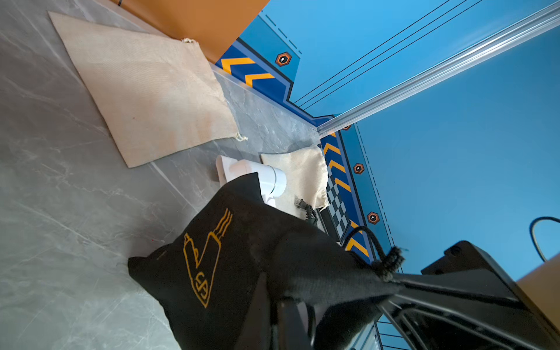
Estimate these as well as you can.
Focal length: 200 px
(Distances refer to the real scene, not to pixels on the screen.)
the point at x=266, y=176 / the point at x=466, y=304 distance: 32.6cm
the point at x=55, y=44 depth from viewpoint: 25.5cm
the point at x=276, y=15 depth: 42.9cm
camera depth of the point at x=76, y=282: 20.9cm
the point at x=266, y=176 depth estimate: 40.5cm
est. distance the point at x=55, y=44 to the point at x=76, y=282: 28.0cm
the point at x=466, y=304 depth estimate: 11.0cm
estimated depth of the point at x=173, y=234: 29.6cm
